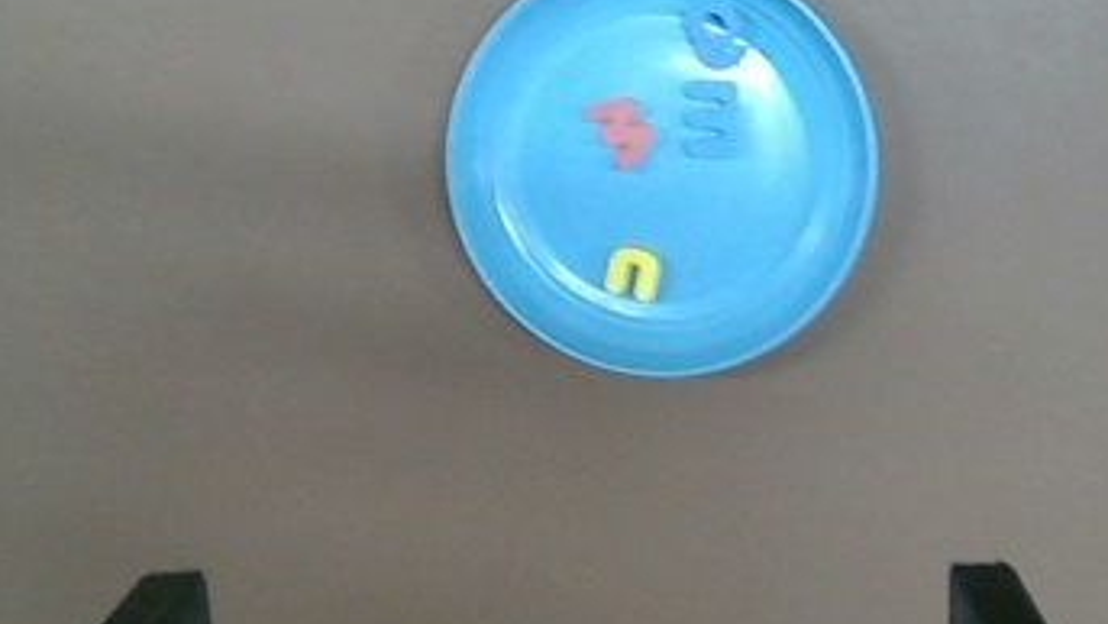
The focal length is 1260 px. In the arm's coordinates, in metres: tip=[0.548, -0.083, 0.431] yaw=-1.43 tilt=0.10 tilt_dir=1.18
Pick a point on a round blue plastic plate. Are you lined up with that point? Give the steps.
Round blue plastic plate: at (663, 169)
Spot straight below the gripper: (716, 196)
Gap right in the picture ≈ -0.025 m
Gap up in the picture ≈ 0.013 m
Picture right, in the arm's axes = (cos(yaw), sin(yaw)) = (cos(-1.43), sin(-1.43)) = (0.140, -0.990)
Picture up, in the arm's axes = (-sin(yaw), cos(yaw)) = (0.990, 0.140)
Move = gap right × picture right + gap up × picture up = -0.025 × (0.140, -0.990) + 0.013 × (0.990, 0.140) = (0.009, 0.027) m
New position = tip + move = (0.548, -0.083) + (0.009, 0.027) = (0.557, -0.056) m
Length of the move = √(0.009² + 0.027²) = 0.028 m
Lined up (within 0.02 m)? 0.028 ≥ 0.02, so no
